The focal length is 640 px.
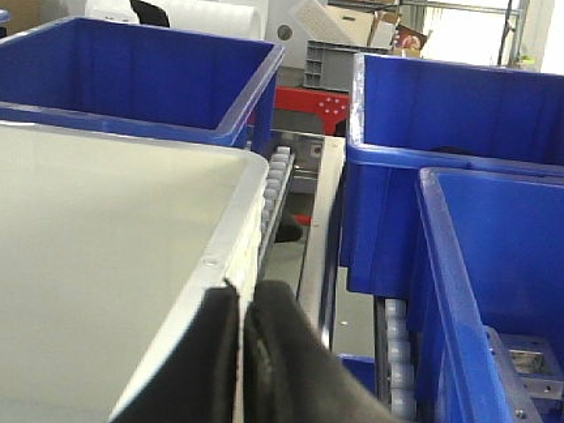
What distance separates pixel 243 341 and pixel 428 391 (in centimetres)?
39.4

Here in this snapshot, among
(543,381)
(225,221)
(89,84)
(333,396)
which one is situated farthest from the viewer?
(89,84)

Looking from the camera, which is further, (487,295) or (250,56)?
(250,56)

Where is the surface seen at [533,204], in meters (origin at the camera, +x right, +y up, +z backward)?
(0.220, 0.006, -0.557)

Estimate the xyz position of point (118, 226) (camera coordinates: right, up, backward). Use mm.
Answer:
(-113, -10, -453)

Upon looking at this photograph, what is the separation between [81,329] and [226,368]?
16.23 inches

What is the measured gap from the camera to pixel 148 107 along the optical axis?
1045 mm

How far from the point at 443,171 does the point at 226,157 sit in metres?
0.225

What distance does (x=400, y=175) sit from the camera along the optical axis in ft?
1.996

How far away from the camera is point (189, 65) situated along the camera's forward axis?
1.011 meters

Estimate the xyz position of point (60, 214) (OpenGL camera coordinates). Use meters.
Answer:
(-0.152, -0.002, -0.457)

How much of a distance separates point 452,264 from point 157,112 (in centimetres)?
72.2

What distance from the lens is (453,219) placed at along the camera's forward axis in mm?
573

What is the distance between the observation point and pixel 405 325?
0.615 metres

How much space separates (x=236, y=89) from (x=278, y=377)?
94.7cm

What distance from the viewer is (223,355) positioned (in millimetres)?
97

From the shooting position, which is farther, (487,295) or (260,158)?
(487,295)

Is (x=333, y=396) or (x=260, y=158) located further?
(x=260, y=158)

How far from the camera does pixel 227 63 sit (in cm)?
97.8

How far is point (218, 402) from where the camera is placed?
0.084 metres

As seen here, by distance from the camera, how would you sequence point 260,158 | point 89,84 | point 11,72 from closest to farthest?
point 260,158 < point 11,72 < point 89,84

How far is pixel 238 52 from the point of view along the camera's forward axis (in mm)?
956

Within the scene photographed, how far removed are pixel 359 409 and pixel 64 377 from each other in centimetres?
45.3
